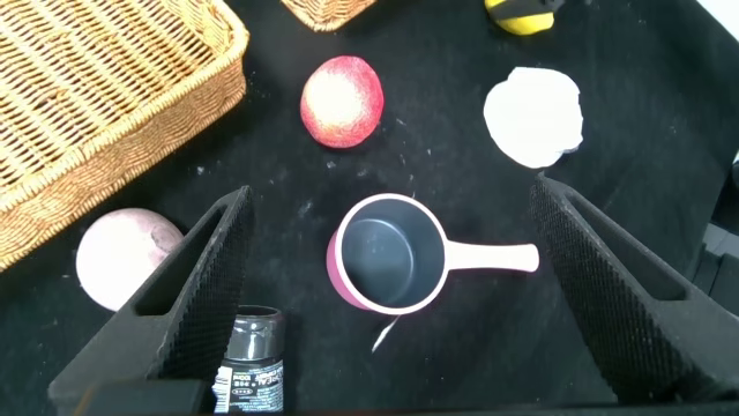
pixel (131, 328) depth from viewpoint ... 2.8 in.
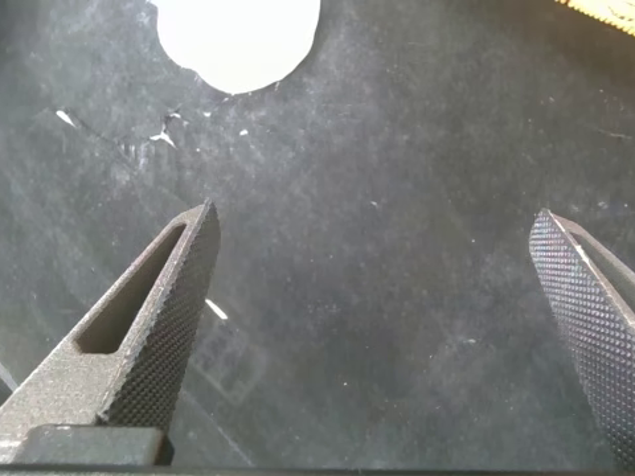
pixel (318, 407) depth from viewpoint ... 10.7 in.
